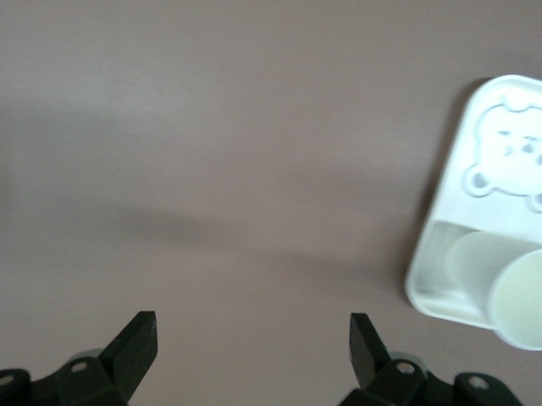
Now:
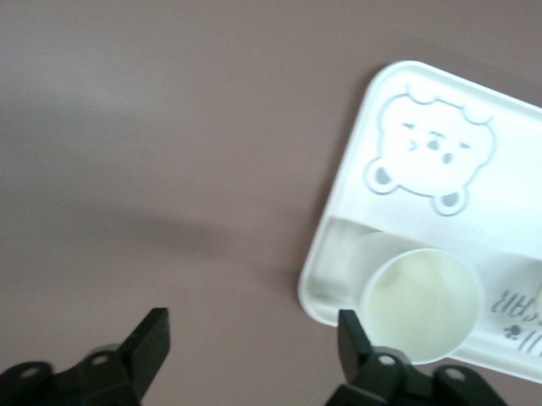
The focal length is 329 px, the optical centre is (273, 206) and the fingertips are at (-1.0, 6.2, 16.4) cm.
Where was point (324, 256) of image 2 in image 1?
[428, 254]
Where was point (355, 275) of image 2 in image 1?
[463, 271]
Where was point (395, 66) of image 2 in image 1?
[495, 80]
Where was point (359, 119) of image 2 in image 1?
[458, 131]
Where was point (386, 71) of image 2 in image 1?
[486, 86]
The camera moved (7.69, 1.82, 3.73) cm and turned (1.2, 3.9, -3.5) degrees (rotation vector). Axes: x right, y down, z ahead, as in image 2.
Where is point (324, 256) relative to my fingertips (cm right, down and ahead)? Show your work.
In image 1: (428, 254)
Lens distortion: small
Corrected for the turn = (428, 254) rotated by (-1.2, -3.9, 3.5) degrees = (399, 268)
Disparity in x = 399 - 324 = 75 px
Pixels from centre = 399 - 273 = 126 px
Depth = (focal length * move right - pixels from centre * move ahead) / disparity = (329 * 7.69 - 126 * 3.73) / 75 = (2530.01 - 469.98) / 75 = 2060.03 / 75 = 27.5 cm
Right of the camera = (x - centre x) * depth / focal length = (324 - 273) * 27.5 / 329 = 4.3 cm
Down from the camera = (y - centre y) * depth / focal length = (256 - 206) * 27.5 / 329 = 4.2 cm
Offset = (right, down, depth) - fingertips = (4.3, 4.2, 27.5) - (-1.0, 6.2, 16.4) = (5.3, -2.0, 11.1) cm
Would closing now pinch that exact spot? no
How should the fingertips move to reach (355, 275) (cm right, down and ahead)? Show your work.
In image 1: (463, 271)
Lens distortion: small
Corrected for the turn = (463, 271) rotated by (-1.2, -3.9, 3.5) degrees = (431, 286)
Disparity in x = 431 - 355 = 76 px
Pixels from centre = 431 - 273 = 158 px
Depth = (focal length * move right - pixels from centre * move ahead) / disparity = (329 * 7.69 - 158 * 3.73) / 76 = (2530.01 - 589.34) / 76 = 1940.67 / 76 = 25.5 cm
Right of the camera = (x - centre x) * depth / focal length = (355 - 273) * 25.5 / 329 = 6.4 cm
Down from the camera = (y - centre y) * depth / focal length = (275 - 206) * 25.5 / 329 = 5.3 cm
Offset = (right, down, depth) - fingertips = (6.4, 5.3, 25.5) - (-1.0, 6.2, 16.4) = (7.4, -0.9, 9.1) cm
Would closing now pinch that exact spot? no
